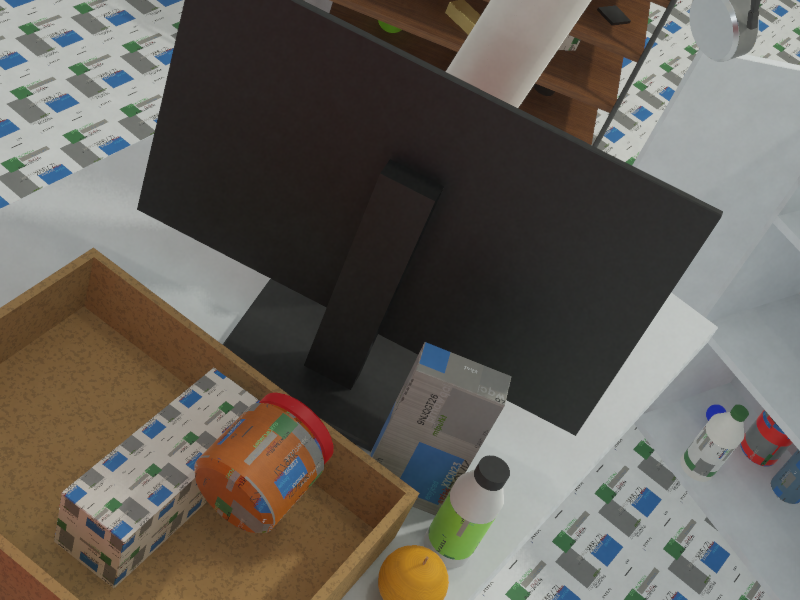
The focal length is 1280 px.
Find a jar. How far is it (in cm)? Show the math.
Pixel: (264, 462)
Endpoints: (217, 511), (313, 413)
Apparent span = sqrt((313 - 217)^2 + (511 - 413)^2) = 137 px
Actual span: about 11.8 cm
Distance from the camera = focal length * actual span / apparent span = 1280 * 11.8 / 137 = 110.2 cm
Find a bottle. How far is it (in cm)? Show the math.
Pixel: (468, 512)
Endpoints: (447, 496), (491, 524)
Apparent span = sqrt((491 - 447)^2 + (524 - 496)^2) = 52 px
Actual span: about 4.7 cm
Distance from the camera = focal length * actual span / apparent span = 1280 * 4.7 / 52 = 115.7 cm
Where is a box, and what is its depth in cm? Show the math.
Pixel: (147, 481)
Endpoints: (72, 555), (246, 392)
Apparent span = sqrt((246 - 72)^2 + (555 - 392)^2) = 238 px
Actual span: about 21.1 cm
Distance from the camera = focal length * actual span / apparent span = 1280 * 21.1 / 238 = 113.5 cm
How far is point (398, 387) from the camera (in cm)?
134.3
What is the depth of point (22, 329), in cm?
121.1
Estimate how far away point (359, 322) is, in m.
1.26
